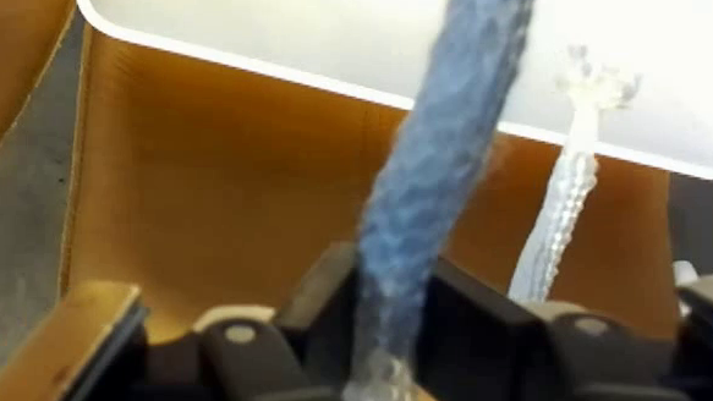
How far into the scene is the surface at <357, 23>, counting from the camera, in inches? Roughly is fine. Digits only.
21
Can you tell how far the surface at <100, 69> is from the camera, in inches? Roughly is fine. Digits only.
22
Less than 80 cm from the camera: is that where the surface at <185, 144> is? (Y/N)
Y.
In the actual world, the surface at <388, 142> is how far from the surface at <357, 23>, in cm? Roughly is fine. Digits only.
10
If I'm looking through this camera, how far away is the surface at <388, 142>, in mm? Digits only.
613
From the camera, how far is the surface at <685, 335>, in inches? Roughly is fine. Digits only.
5
